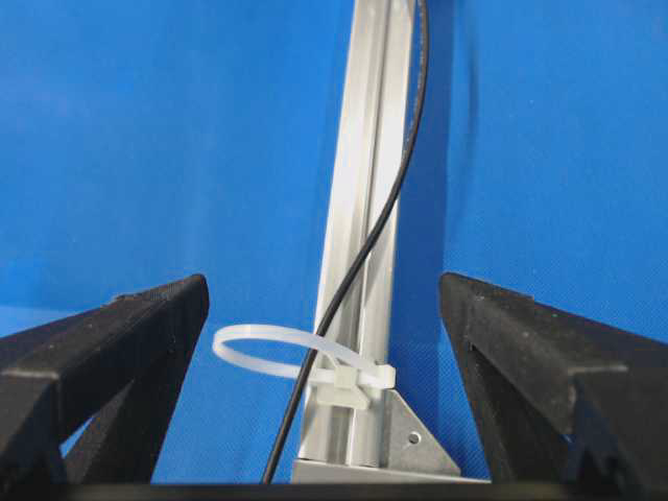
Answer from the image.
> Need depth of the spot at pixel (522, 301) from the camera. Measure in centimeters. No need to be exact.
Around 12 centimeters.
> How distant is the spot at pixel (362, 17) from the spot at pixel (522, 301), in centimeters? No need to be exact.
It's about 24 centimeters.
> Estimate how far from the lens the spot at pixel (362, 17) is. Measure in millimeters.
The spot at pixel (362, 17) sits about 328 millimeters away.
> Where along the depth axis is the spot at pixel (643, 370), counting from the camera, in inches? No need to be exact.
Around 3 inches.
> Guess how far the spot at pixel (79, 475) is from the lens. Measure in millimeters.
About 103 millimeters from the camera.
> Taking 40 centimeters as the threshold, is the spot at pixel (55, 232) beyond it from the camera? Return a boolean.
False
